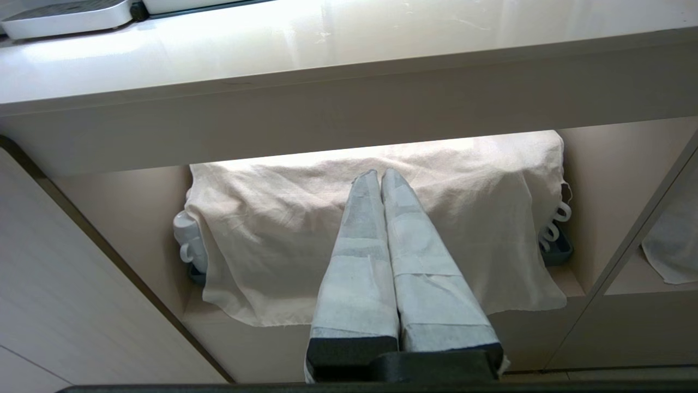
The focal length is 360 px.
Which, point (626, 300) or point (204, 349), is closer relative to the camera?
point (626, 300)

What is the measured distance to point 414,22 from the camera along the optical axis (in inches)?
16.23

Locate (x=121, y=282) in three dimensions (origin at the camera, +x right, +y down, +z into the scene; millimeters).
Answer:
(-386, 137, 594)

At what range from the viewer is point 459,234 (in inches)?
25.78

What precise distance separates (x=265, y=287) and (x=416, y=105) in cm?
50.6

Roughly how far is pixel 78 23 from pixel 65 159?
238 millimetres

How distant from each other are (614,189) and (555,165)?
0.339 feet

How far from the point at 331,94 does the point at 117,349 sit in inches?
30.39

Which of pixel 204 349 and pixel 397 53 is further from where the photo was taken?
pixel 204 349

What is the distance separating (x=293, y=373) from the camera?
91.4cm

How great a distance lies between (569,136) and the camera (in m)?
0.667

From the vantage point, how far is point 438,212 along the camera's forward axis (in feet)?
2.114

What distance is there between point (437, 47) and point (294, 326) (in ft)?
1.901

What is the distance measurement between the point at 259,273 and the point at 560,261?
60.2 cm

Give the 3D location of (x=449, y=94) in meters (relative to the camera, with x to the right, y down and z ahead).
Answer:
(0.102, -0.111, 0.369)

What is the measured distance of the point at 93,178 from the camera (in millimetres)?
517

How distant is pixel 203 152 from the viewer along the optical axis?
1.383 ft

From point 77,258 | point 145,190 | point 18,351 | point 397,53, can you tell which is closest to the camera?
point 397,53

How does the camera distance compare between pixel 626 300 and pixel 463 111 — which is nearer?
pixel 463 111

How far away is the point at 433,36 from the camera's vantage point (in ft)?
1.228

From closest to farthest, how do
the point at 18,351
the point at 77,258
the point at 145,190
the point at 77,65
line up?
the point at 77,65 → the point at 77,258 → the point at 145,190 → the point at 18,351

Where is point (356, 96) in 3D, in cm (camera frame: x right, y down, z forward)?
(0.6, -10.9, 36.9)

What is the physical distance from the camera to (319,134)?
0.404 metres
